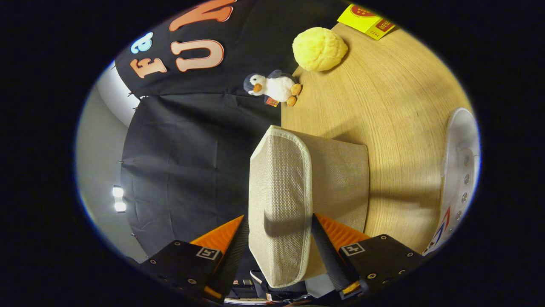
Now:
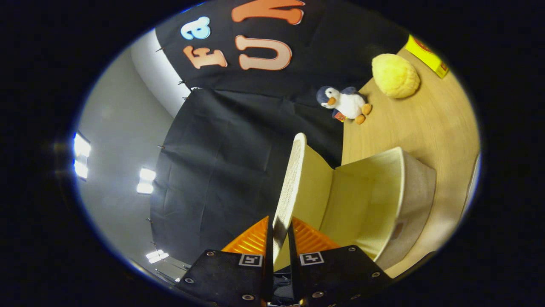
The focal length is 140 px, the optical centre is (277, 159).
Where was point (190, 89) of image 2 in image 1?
[140, 99]
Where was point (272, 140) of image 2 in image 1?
[217, 136]
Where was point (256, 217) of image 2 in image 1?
[220, 215]
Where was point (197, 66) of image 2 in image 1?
[142, 76]
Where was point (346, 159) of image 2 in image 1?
hidden
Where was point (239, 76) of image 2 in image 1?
[180, 79]
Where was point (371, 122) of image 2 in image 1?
[302, 102]
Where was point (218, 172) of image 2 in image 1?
[173, 177]
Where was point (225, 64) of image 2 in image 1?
[164, 69]
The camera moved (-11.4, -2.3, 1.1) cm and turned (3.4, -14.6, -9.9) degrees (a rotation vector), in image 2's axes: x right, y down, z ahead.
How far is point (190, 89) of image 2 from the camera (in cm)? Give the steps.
Match in image 1: (140, 99)
Lens distortion: too large to triangulate
Estimated depth ≈ 103.4 cm
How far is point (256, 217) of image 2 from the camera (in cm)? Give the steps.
Match in image 1: (220, 215)
Lens distortion: too large to triangulate
Estimated depth ≈ 87.3 cm
